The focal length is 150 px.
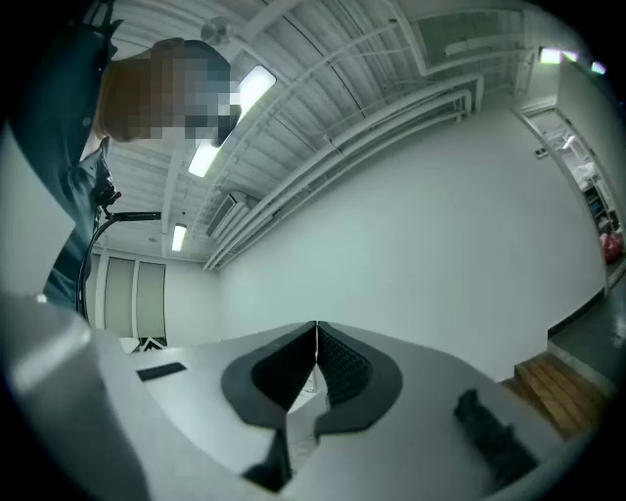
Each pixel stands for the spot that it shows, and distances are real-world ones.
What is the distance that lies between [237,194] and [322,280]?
169.1cm

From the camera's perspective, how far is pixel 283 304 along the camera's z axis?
79.54 inches

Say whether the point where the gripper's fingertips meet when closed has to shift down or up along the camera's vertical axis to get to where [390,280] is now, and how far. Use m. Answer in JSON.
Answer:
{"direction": "down", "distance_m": 0.192}

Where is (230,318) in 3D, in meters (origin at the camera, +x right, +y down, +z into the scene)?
(-2.069, 1.595, 3.117)

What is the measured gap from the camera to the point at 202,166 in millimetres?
1113

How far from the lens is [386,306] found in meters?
1.187

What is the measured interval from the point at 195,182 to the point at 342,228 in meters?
2.071

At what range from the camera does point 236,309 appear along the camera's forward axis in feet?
9.714

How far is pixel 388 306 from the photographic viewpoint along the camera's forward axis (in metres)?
1.176

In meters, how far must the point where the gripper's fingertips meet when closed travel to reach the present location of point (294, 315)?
1.927

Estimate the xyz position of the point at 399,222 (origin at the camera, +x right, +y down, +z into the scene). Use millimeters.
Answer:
(754, -270, 1229)

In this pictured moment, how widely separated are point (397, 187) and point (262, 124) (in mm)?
1489

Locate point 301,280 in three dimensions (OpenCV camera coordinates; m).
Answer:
(-0.185, 0.358, 1.870)

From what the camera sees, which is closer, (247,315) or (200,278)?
(247,315)

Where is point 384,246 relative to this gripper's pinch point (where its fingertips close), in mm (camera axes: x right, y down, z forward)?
(637, -111, 1184)

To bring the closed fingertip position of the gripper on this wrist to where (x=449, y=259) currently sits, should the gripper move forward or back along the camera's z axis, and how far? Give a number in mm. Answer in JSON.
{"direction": "forward", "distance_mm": 822}

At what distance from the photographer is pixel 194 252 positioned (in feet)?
10.825

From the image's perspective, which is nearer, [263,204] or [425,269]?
[425,269]

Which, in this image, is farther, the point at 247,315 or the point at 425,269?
the point at 247,315

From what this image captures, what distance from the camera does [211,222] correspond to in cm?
224.5

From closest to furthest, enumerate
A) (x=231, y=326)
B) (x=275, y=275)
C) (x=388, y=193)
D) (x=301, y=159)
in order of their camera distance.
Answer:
1. (x=388, y=193)
2. (x=301, y=159)
3. (x=275, y=275)
4. (x=231, y=326)

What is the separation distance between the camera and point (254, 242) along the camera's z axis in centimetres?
279.2

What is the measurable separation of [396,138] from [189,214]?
10.589 feet

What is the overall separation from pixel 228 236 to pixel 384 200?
255.5 cm

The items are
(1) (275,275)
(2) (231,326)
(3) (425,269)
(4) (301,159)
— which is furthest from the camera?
(2) (231,326)

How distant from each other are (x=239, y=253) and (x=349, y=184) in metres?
2.773

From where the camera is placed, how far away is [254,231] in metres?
2.640
